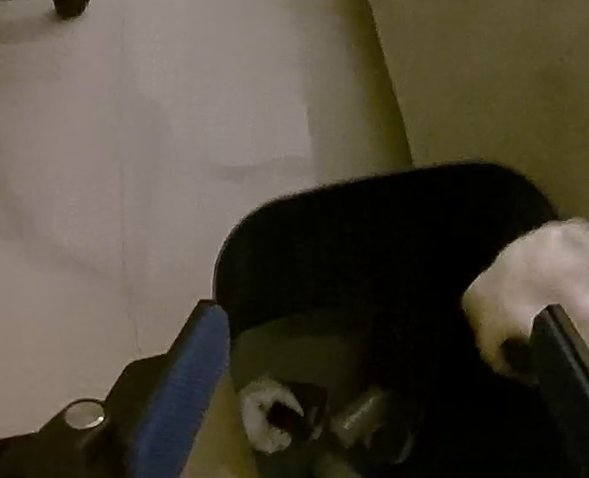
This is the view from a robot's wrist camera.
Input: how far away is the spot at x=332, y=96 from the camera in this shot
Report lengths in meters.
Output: It's 0.642 m away.
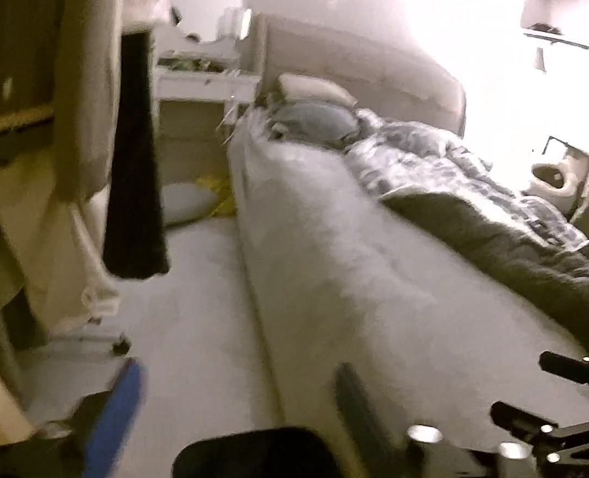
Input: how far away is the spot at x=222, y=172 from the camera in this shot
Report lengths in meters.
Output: It's 1.826 m away.
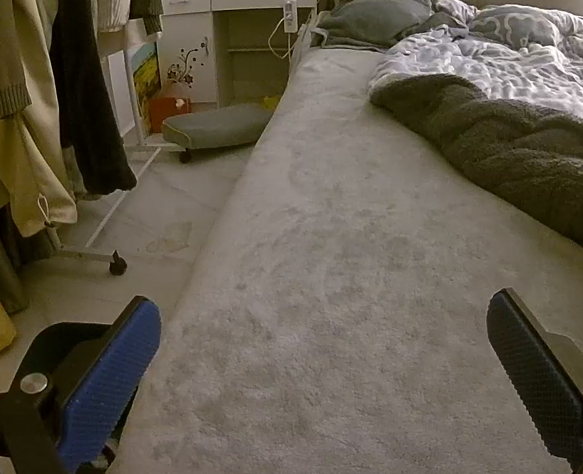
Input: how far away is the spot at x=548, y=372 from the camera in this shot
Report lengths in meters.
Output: It's 0.075 m away.
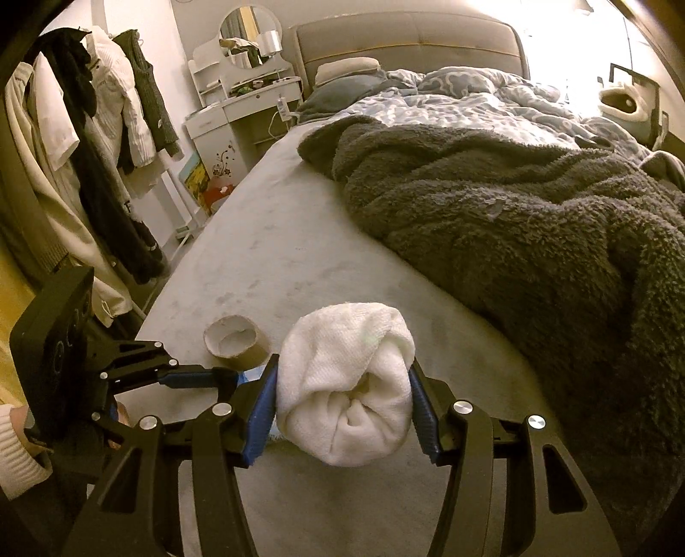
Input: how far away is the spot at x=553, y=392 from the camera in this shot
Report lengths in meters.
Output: It's 0.108 m away.
